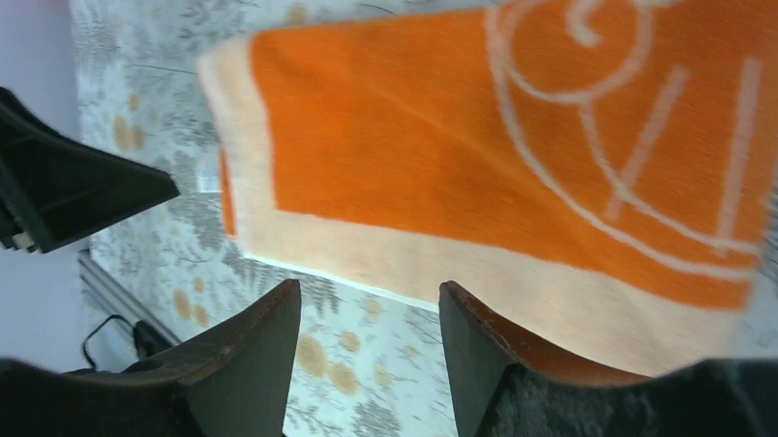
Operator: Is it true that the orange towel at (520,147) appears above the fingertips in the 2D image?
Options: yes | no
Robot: yes
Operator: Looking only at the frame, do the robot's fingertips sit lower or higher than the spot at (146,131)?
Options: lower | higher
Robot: lower
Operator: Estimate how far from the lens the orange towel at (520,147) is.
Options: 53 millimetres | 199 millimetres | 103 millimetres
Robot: 199 millimetres
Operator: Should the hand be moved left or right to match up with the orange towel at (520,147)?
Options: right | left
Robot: right
